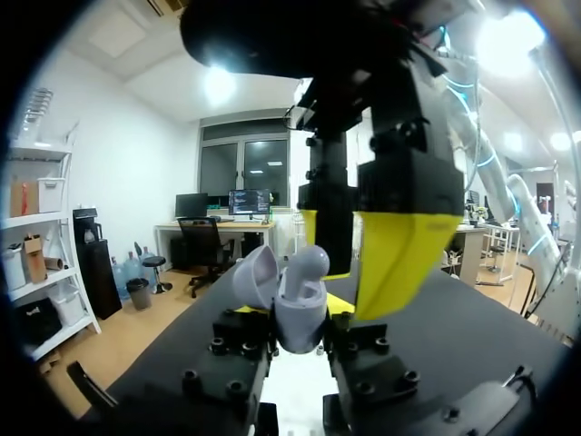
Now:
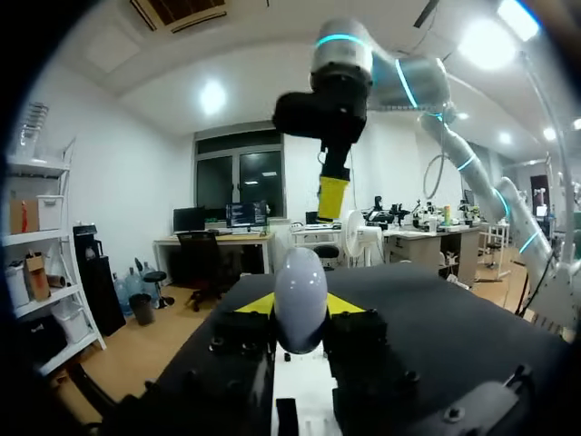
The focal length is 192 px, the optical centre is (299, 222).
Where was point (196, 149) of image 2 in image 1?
[201, 135]
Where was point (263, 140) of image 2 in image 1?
[269, 128]
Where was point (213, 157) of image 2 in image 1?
[218, 144]
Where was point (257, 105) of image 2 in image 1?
[264, 93]
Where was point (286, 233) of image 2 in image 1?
[288, 223]
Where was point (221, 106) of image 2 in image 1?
[228, 94]
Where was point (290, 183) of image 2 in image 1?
[294, 173]
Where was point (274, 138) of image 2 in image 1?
[281, 127]
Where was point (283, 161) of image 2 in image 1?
[289, 150]
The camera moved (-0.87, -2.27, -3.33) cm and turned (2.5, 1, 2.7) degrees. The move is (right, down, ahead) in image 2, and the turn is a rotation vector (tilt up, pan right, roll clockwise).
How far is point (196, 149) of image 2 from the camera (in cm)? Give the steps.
Same point in image 1: (201, 135)
Lens distortion: too large to triangulate
Depth ≈ 297.2 cm
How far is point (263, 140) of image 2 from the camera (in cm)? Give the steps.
Same point in image 1: (269, 128)
Lens distortion: too large to triangulate
Depth ≈ 294.3 cm
